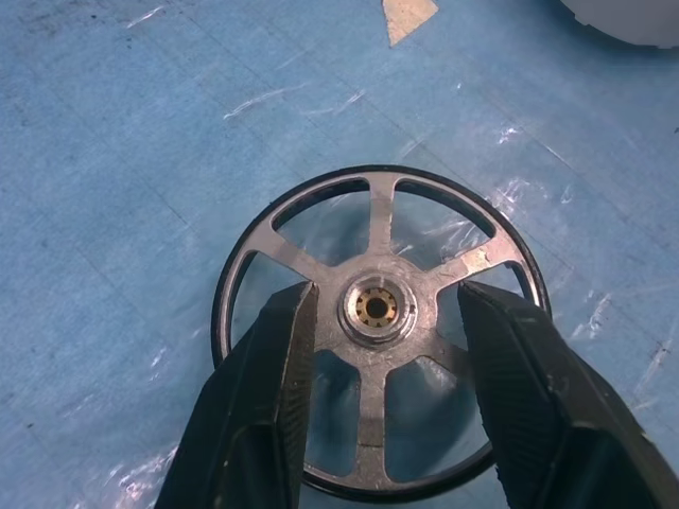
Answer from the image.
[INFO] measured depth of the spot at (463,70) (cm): 16.1
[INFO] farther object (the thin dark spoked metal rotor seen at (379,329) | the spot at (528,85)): spot at (528,85)
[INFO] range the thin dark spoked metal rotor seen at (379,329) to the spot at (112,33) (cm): 14.8
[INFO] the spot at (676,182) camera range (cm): 15.5
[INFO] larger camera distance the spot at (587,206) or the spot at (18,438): spot at (587,206)
